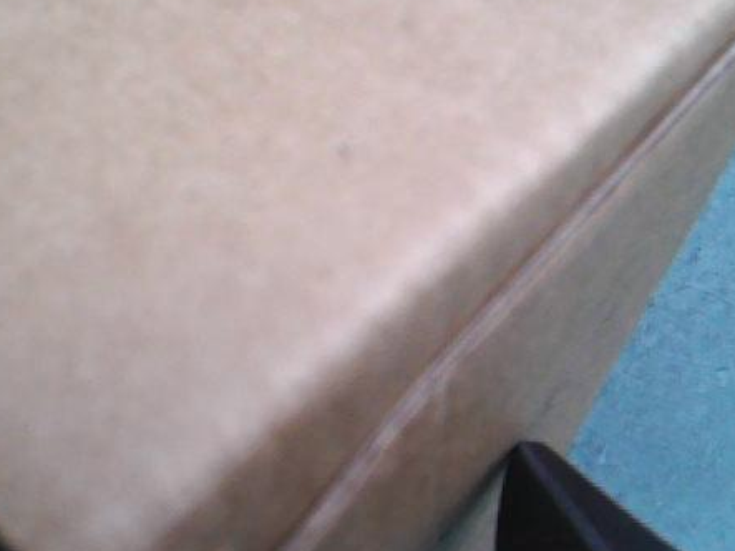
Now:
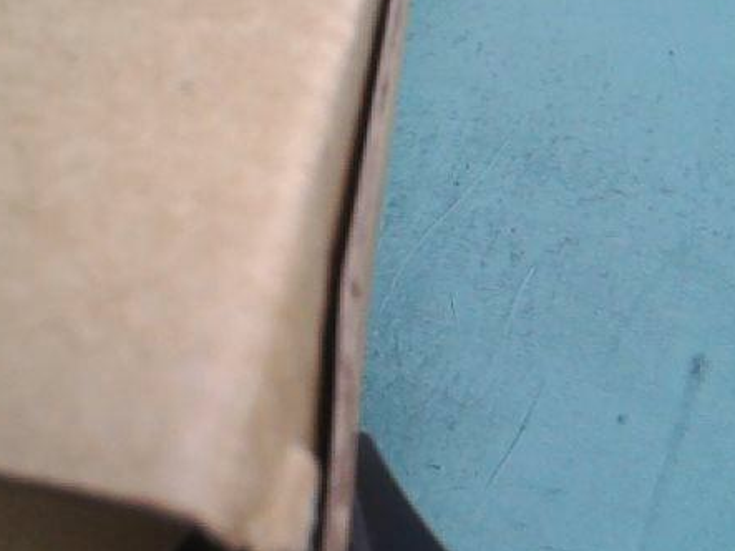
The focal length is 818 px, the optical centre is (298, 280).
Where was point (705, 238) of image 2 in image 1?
out of view
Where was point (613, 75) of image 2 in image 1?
out of view
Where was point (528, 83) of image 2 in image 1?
out of view
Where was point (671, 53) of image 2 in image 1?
out of view
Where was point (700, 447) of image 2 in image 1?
out of view
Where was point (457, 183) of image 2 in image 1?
out of view
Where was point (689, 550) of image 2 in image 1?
out of view
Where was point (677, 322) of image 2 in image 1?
out of view
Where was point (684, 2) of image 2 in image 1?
out of view
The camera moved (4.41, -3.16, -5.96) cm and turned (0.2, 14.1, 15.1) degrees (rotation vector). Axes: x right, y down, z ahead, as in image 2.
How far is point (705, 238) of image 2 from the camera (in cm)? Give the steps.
Same point in image 1: out of view, so can't triangulate
Estimated depth ≈ 34.0 cm
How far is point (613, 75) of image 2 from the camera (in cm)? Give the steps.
Same point in image 1: out of view, so can't triangulate
Estimated depth ≈ 36.8 cm
